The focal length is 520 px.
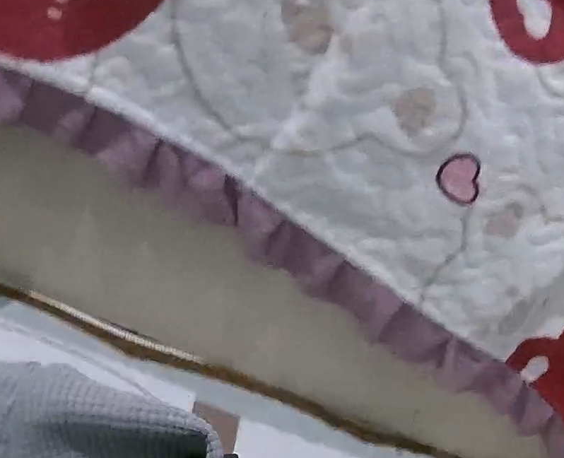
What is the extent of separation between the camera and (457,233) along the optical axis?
0.408 meters

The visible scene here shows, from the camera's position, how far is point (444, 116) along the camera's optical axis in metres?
0.379

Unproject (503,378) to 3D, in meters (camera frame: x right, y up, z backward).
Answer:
(0.225, -0.137, -0.476)

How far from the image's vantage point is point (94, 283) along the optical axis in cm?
47.9

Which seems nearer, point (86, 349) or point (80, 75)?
point (80, 75)

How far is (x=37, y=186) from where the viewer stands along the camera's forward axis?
438 millimetres

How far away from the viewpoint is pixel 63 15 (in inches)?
14.21

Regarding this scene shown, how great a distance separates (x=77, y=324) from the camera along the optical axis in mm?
481

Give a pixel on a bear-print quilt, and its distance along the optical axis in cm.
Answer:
[328,71], 37.6 cm

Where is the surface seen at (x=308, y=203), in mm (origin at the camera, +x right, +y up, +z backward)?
(21, 20, -417)

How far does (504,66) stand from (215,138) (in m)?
0.230

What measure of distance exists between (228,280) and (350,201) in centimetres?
13.4

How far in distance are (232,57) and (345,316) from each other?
0.802 feet

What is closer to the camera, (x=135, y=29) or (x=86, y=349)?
(x=135, y=29)

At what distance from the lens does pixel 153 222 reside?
0.446 meters

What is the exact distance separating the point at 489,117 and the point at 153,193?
278 mm

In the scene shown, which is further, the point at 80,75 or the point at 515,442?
the point at 515,442

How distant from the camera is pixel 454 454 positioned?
21.50 inches

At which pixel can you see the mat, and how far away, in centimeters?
[292,453], 45.5 centimeters
